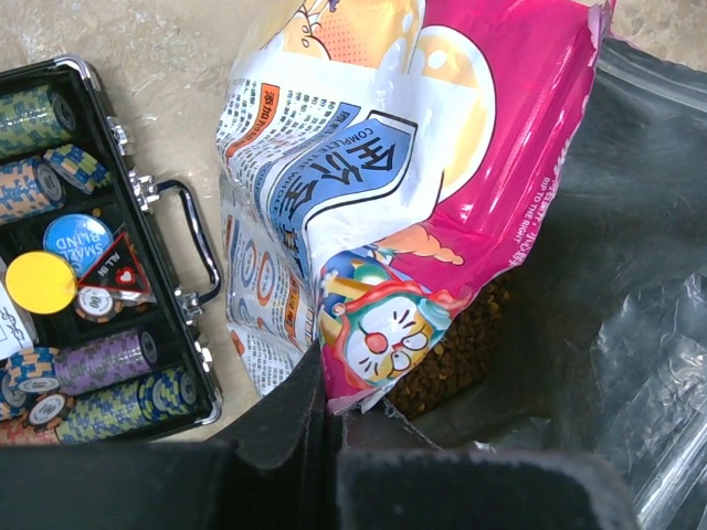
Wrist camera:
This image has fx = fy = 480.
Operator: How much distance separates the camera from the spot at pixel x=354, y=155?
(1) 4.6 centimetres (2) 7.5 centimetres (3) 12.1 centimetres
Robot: (3)
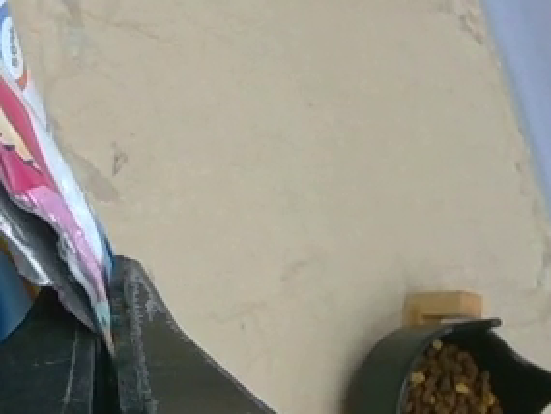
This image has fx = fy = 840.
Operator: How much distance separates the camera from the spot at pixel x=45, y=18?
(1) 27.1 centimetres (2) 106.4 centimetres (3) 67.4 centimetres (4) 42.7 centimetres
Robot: (4)
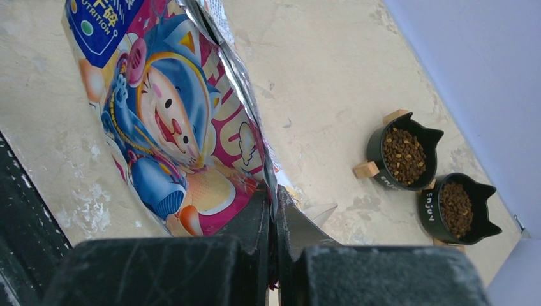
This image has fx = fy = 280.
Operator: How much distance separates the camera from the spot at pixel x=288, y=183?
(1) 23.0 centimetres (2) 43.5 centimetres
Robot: (2)
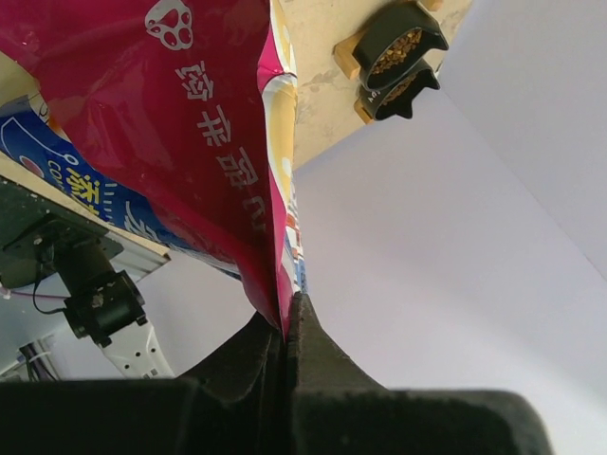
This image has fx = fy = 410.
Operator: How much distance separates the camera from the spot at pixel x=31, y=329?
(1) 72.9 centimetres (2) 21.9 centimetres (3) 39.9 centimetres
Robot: (1)
